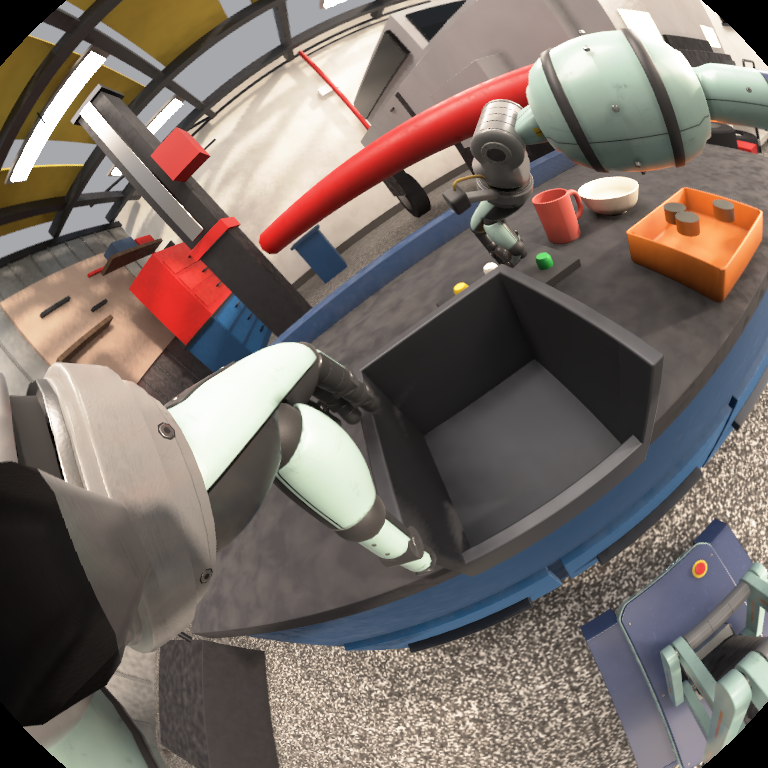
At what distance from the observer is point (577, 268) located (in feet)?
1.205

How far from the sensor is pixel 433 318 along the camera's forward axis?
0.855ft

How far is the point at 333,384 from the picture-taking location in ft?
0.531

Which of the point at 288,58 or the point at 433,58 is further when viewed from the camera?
the point at 288,58

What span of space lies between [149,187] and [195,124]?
530.7cm

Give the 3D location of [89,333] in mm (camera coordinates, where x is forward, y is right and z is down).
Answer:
(2514, -3816, -654)

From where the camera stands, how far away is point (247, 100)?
3772mm

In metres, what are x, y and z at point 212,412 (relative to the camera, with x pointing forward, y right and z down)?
(0.064, -0.041, 0.007)

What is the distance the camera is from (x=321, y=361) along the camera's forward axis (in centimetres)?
14.5

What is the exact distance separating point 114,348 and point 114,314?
0.710 metres

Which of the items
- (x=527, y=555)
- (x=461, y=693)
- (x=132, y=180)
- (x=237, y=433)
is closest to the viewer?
(x=237, y=433)

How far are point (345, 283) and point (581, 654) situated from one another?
1323 millimetres

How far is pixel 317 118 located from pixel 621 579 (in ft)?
24.609

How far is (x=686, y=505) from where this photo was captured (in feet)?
1.843

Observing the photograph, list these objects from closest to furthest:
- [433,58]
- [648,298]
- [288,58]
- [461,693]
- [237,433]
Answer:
[237,433]
[648,298]
[461,693]
[433,58]
[288,58]

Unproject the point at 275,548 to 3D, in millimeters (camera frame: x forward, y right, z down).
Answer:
(371, -157, 238)

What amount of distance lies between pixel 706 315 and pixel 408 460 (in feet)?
1.219

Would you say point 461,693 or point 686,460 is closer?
point 686,460

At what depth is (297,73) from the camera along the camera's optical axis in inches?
143.35

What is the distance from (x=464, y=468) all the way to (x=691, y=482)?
0.700m

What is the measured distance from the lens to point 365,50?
11.567 feet

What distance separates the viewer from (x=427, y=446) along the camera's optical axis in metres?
0.323

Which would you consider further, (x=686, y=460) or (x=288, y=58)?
(x=288, y=58)
